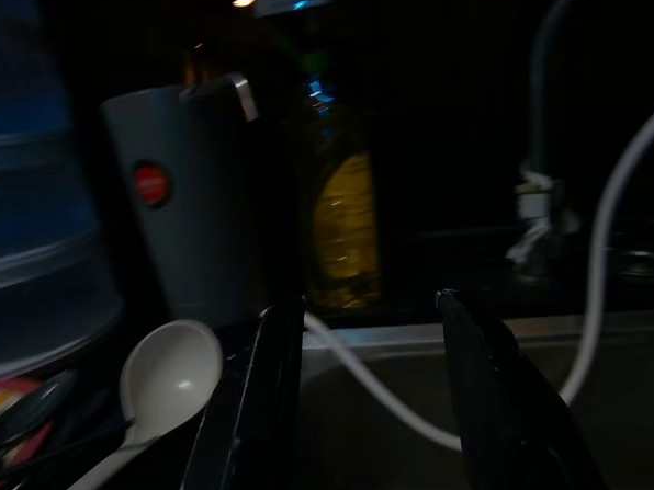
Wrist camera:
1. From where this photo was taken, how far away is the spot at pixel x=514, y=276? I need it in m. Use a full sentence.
The photo places the spot at pixel x=514, y=276 at a depth of 0.460 metres.
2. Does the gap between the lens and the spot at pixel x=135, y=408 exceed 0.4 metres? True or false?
false
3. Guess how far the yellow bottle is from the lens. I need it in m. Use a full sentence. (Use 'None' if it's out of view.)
The distance from the camera to the yellow bottle comes out to 0.458 metres.
